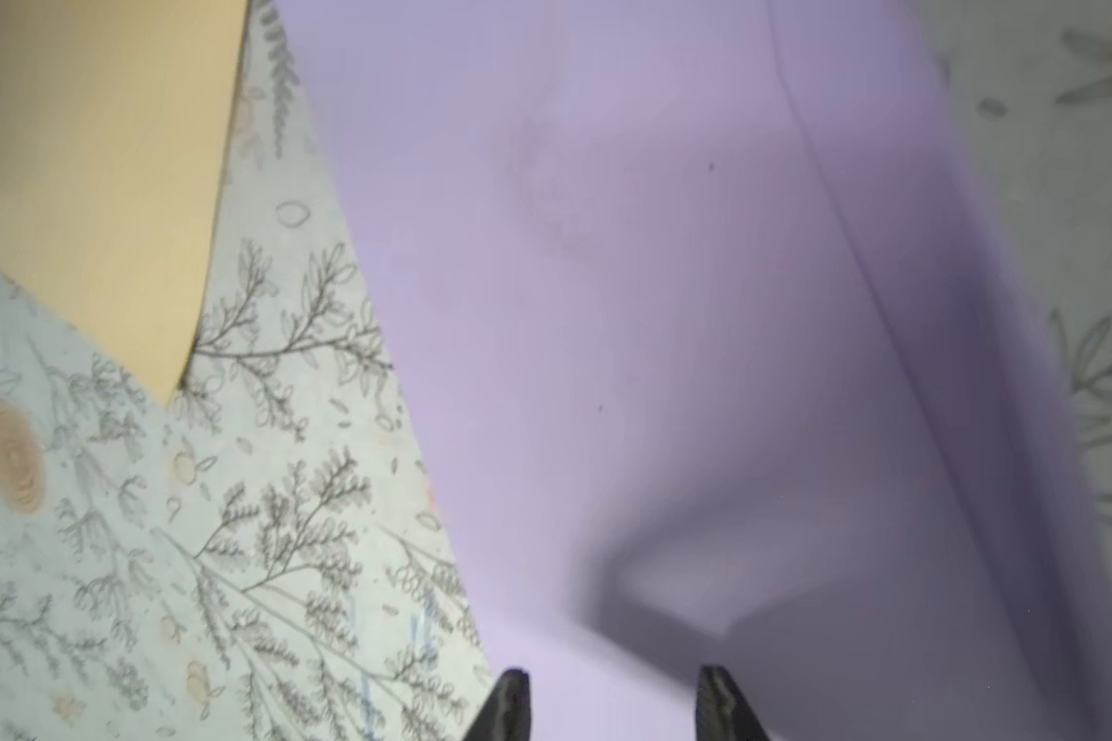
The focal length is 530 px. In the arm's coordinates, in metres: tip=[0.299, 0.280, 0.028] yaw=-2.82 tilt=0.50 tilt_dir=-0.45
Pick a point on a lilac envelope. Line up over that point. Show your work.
Lilac envelope: pixel (743, 425)
Going straight down, the gripper lands at: (641, 652)
Gap right in the image ≈ 0.018 m
Gap up in the image ≈ 0.046 m
Image right, in the arm's axes = (cos(yaw), sin(yaw)) = (cos(-2.82), sin(-2.82)) = (-0.949, -0.316)
Image up, in the arm's axes = (-sin(yaw), cos(yaw)) = (0.316, -0.949)
Move = gap right × image right + gap up × image up = 0.018 × (-0.949, -0.316) + 0.046 × (0.316, -0.949) = (-0.003, -0.049) m
Goal = tip + move = (0.299, 0.280) + (-0.003, -0.049) = (0.296, 0.231) m
Distance to move = √((-0.003)² + (-0.049)²) = 0.049 m
Lined up already (within 0.02 m)? 0.049 ≥ 0.02, so no
